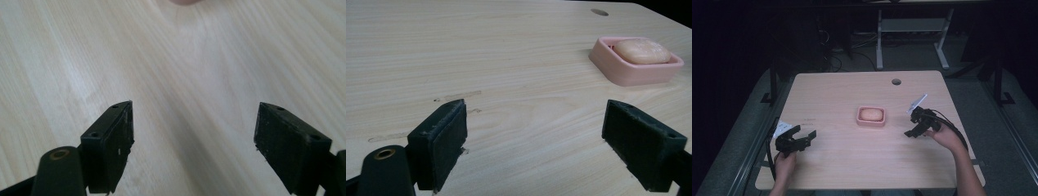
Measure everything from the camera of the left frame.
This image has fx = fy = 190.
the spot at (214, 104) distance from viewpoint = 6 in.
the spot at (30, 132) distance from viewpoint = 6 in.
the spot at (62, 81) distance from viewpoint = 6 in.
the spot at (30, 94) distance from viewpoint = 6 in.
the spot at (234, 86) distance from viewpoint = 6 in.
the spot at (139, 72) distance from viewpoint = 6 in.
